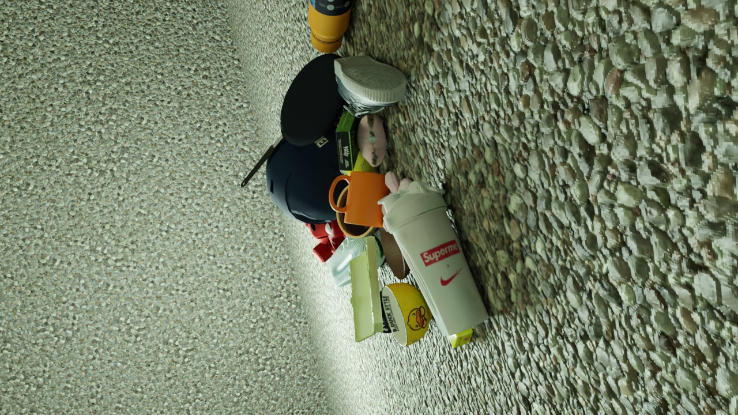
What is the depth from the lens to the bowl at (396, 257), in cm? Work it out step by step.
Edges: (380, 228), (404, 278)
Actual size parallel to the image plane: about 10.5 cm
Apparent size = sqrt((404 - 380)^2 + (278 - 228)^2) = 55 px
Focal length: about 530 px
Depth = focal length * actual size / apparent size = 530 * 10.5 / 55 = 101.2 cm
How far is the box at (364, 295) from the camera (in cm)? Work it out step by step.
Edges: (365, 237), (373, 334)
Actual size parallel to the image plane: about 20.1 cm
Apparent size = sqrt((373 - 365)^2 + (334 - 237)^2) = 97 px
Depth = focal length * actual size / apparent size = 530 * 20.1 / 97 = 109.8 cm
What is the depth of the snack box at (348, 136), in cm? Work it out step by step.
Edges: (347, 110), (345, 170)
Actual size parallel to the image plane: about 11.3 cm
Apparent size = sqrt((347 - 345)^2 + (170 - 110)^2) = 60 px
Depth = focal length * actual size / apparent size = 530 * 11.3 / 60 = 99.8 cm
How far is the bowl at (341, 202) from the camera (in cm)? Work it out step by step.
Edges: (341, 191), (372, 234)
Actual size parallel to the image plane: about 10.8 cm
Apparent size = sqrt((372 - 341)^2 + (234 - 191)^2) = 53 px
Depth = focal length * actual size / apparent size = 530 * 10.8 / 53 = 108.0 cm
